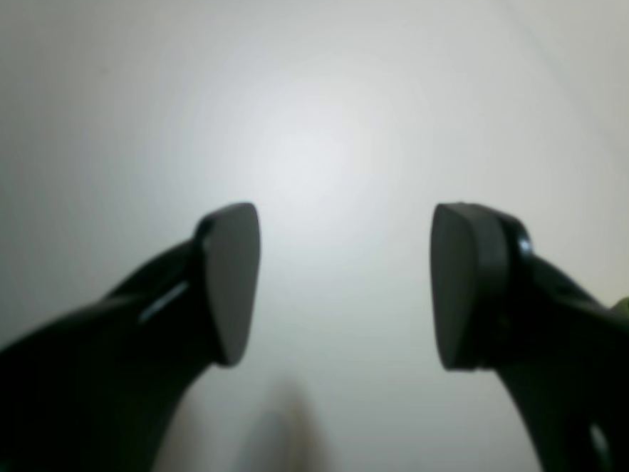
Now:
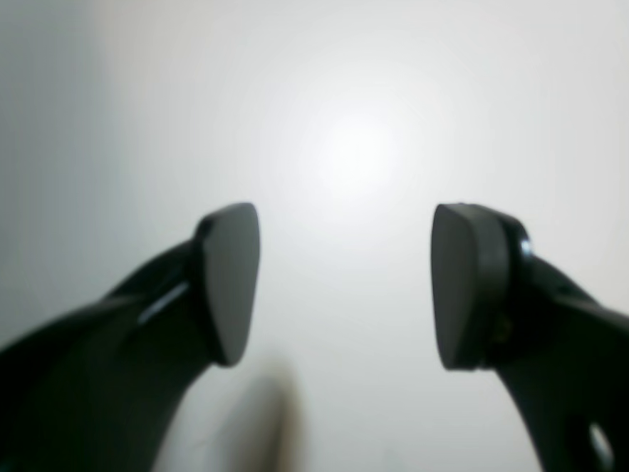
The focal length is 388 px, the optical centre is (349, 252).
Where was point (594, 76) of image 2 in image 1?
[489, 75]
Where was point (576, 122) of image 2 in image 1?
[475, 122]
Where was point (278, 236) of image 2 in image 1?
hidden
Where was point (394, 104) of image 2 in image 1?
[288, 124]
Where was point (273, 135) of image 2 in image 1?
[161, 169]
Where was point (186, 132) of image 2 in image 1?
[67, 177]
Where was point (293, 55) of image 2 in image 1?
[177, 86]
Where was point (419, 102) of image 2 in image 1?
[313, 119]
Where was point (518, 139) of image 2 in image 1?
[417, 145]
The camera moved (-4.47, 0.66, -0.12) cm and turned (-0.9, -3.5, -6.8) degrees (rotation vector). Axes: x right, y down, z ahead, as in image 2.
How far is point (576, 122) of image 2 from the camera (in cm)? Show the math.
In image 1: (475, 122)
Lens distortion: small
With the camera's turn undone = (475, 122) rotated by (0.9, 3.5, 6.8) degrees = (518, 130)
Parallax in x = 518 − 576 = -58 px
Pixels from centre = 518 − 349 = 169 px
Depth = (focal length × move right − pixels from centre × move ahead) / parallax = (388 × (-4.47) − 169 × (-0.12)) / (-58) = (-1734.36 − (-20.28)) / (-58) = -1714.08 / (-58) = 29.6 cm
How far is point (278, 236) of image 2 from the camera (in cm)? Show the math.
In image 1: hidden, so can't triangulate
Estimated depth ≈ 22.7 cm
